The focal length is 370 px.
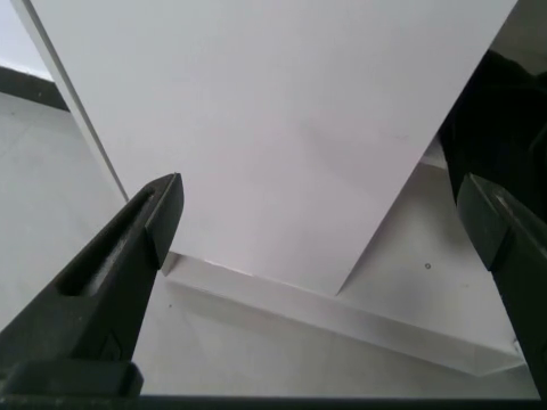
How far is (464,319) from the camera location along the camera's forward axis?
433mm

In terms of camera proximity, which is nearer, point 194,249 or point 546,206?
point 546,206

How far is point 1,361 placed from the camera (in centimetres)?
6.4

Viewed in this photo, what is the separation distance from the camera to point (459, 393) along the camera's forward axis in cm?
49.7

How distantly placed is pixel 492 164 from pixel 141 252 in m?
0.27

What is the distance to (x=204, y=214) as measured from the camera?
0.38m

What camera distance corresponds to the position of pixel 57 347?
65 millimetres

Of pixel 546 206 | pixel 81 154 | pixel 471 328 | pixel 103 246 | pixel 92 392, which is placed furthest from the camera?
pixel 81 154

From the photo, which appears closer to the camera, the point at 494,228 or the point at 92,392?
the point at 92,392

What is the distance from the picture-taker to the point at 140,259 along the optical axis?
0.09m

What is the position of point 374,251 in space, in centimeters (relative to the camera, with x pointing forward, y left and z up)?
(47.2, -13.0, -6.0)

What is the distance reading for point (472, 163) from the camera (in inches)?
10.90

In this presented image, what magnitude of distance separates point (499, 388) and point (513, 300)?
20.89 inches

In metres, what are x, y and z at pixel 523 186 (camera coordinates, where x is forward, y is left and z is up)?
(0.269, -0.190, 0.014)

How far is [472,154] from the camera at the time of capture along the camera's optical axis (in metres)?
0.28

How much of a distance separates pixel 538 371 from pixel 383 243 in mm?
406

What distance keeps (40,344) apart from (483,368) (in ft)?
1.88
